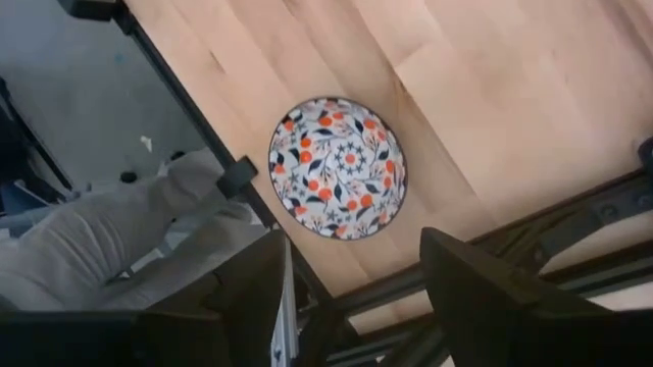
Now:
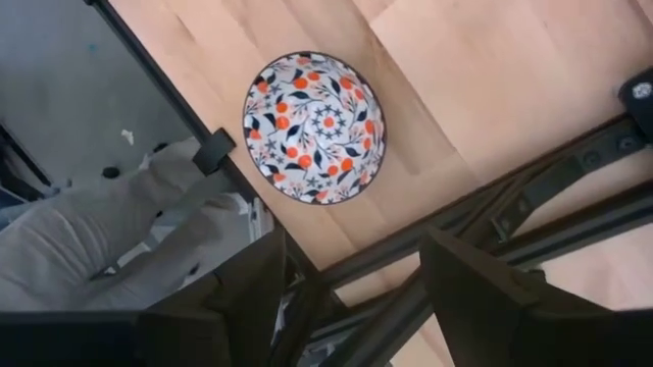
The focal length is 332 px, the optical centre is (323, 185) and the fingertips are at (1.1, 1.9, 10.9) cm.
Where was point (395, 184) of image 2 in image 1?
[412, 220]
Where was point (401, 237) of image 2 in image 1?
[416, 271]
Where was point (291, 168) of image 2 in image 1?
[312, 201]
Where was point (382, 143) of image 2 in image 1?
[403, 187]
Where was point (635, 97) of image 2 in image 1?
[652, 157]
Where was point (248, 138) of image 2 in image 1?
[272, 172]
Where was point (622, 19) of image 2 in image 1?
[644, 80]
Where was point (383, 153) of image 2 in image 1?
[403, 196]
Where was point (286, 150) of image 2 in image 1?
[307, 183]
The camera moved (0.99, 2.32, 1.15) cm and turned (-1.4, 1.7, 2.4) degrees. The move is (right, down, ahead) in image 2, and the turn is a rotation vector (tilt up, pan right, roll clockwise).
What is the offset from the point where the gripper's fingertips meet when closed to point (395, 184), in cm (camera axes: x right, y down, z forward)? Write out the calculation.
Match in image 1: (412, 220)
Lens distortion: small
Corrected for the turn = (412, 220) rotated by (1.4, -1.7, -2.4) degrees = (403, 208)
Disparity in y = 208 − 184 = 24 px
Pixels from centre = 208 − 185 = 23 px
Depth = (focal length × move down − pixels from centre × move ahead) ÷ disparity = (332 × 2.32 − 23 × 1.15) ÷ 24 = (770.24 − 26.45) ÷ 24 = 743.79 ÷ 24 = 31.0 cm
Right of the camera = (x − centre x) × depth ÷ focal length = (395 − 323) × 31.0 ÷ 332 = 6.7 cm
Down from the camera = (y − centre y) × depth ÷ focal length = (184 − 185) × 31.0 ÷ 332 = -0.1 cm
From the fingertips = (right, down, depth) − fingertips = (6.7, -0.1, 31.0) − (1.1, 1.9, 10.9) = (5.6, -2.0, 20.1) cm
Between the fingers? no
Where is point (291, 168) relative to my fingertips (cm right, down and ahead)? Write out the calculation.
Match in image 1: (312, 201)
Lens distortion: small
Corrected for the turn = (312, 201) rotated by (1.4, -1.7, -2.4) degrees = (303, 194)
Disparity in y = 194 − 168 = 26 px
Pixels from centre = 194 − 185 = 9 px
Depth = (focal length × move down − pixels from centre × move ahead) ÷ disparity = (332 × 2.32 − 9 × 1.15) ÷ 26 = (770.24 − 10.35) ÷ 26 = 759.89 ÷ 26 = 29.2 cm
Right of the camera = (x − centre x) × depth ÷ focal length = (291 − 323) × 29.2 ÷ 332 = -2.8 cm
Down from the camera = (y − centre y) × depth ÷ focal length = (168 − 185) × 29.2 ÷ 332 = -1.5 cm
From the fingertips = (right, down, depth) − fingertips = (-2.8, -1.5, 29.2) − (1.1, 1.9, 10.9) = (-3.9, -3.4, 18.3) cm
Between the fingers? no
